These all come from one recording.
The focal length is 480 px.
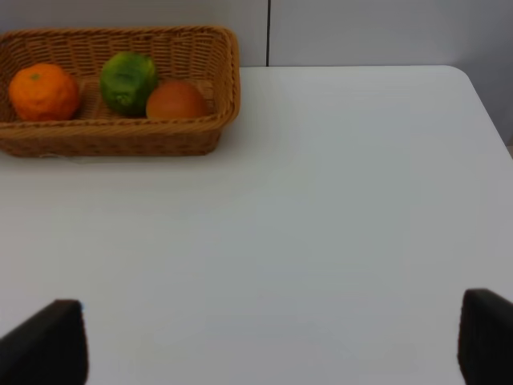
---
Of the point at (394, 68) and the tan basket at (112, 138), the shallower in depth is the tan basket at (112, 138).
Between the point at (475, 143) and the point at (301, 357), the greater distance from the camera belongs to the point at (475, 143).
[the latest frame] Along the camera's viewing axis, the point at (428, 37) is 65.9 centimetres out.
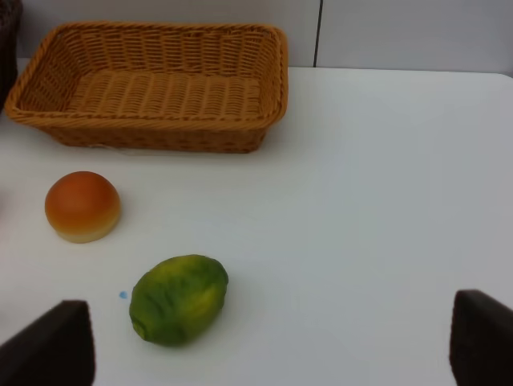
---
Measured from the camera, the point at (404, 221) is 49.1 centimetres away.
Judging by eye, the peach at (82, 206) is 44.9 centimetres from the camera.
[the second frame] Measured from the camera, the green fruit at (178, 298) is 36.2 centimetres away.
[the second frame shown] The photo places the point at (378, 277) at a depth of 44.4 centimetres.
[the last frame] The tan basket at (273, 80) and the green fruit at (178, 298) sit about 31.8 centimetres from each other.
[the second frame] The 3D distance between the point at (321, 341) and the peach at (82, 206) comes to 24.6 centimetres.
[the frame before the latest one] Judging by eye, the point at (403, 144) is 57.4 centimetres from the camera.
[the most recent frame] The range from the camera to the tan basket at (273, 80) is 58.3 centimetres.
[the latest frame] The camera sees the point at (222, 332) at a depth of 40.7 centimetres.
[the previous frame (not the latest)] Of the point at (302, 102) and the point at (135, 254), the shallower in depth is the point at (135, 254).
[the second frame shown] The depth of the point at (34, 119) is 49.9 centimetres.
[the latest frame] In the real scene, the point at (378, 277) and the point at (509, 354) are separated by 35.5 centimetres, point to point.
